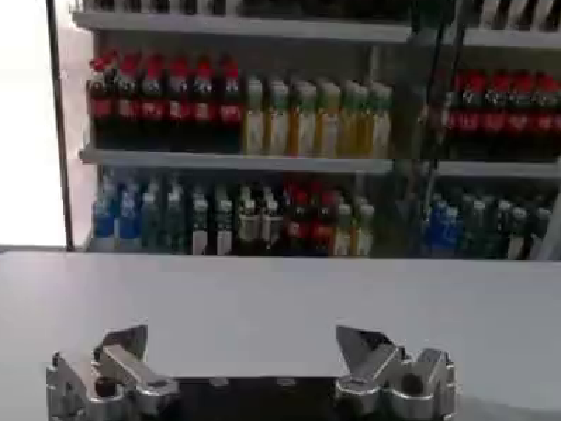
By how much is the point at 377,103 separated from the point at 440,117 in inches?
7.64

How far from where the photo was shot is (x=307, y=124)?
4.413 ft

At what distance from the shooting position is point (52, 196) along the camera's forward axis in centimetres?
191.1

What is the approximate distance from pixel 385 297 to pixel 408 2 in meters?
1.040

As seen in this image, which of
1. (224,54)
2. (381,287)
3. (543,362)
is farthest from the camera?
(224,54)

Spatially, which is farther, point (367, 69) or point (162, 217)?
point (367, 69)

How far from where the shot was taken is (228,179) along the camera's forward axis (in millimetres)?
1573

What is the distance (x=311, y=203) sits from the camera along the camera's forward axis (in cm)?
143.4

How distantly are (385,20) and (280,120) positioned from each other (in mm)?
395

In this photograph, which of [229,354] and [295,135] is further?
[295,135]

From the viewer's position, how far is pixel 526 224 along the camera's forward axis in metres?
1.546

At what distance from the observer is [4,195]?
73.74 inches

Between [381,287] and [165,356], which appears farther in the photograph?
[381,287]

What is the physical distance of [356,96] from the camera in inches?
53.21

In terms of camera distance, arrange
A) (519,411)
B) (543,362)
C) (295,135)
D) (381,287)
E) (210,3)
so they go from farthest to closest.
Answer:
(295,135) > (210,3) > (381,287) > (543,362) > (519,411)

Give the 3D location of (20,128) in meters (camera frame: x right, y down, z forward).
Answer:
(-1.072, -0.339, 1.790)

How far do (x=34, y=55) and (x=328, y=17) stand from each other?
1159mm

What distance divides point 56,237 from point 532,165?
1.825m

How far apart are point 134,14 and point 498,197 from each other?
1.243 m

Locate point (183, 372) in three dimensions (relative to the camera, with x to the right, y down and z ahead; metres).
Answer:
(-0.084, 0.140, 0.391)

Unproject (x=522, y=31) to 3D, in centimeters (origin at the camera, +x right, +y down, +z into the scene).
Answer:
(65.4, -48.9, 137.9)

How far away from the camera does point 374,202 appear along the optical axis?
60.02 inches

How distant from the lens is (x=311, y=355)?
434 mm
